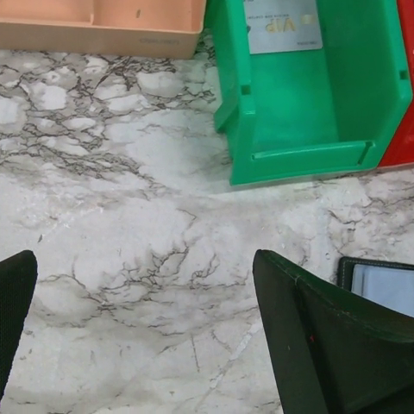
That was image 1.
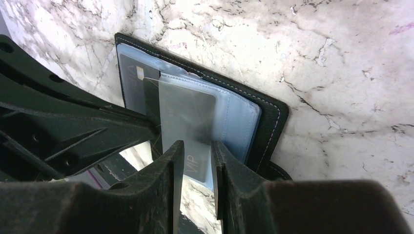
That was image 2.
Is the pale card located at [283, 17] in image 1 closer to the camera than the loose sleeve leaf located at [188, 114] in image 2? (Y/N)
N
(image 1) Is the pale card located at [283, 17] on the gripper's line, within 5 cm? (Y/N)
N
